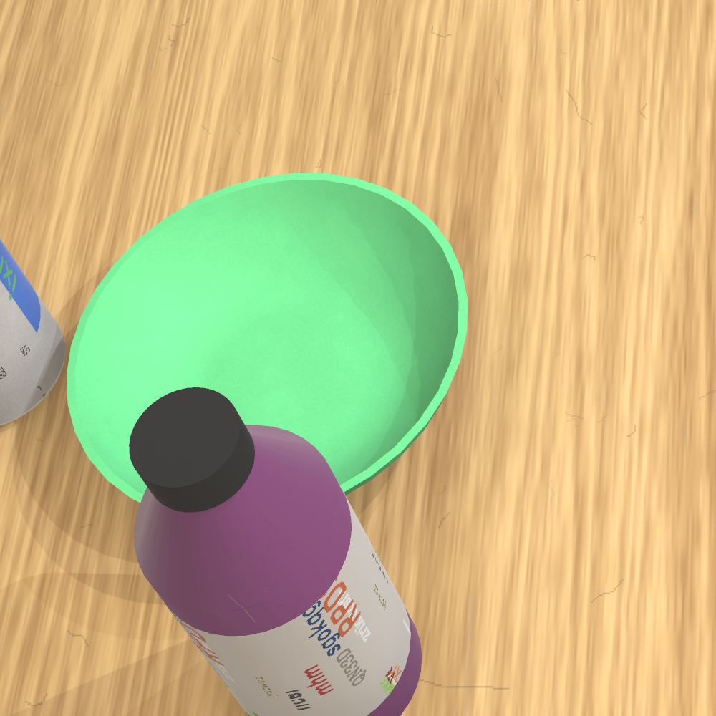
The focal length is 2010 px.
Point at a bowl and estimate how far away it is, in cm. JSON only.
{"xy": [277, 322], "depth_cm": 70.4}
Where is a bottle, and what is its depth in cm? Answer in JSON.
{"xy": [268, 564], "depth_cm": 53.0}
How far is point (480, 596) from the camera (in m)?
0.628
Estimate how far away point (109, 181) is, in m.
0.768
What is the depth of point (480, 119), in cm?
73.7
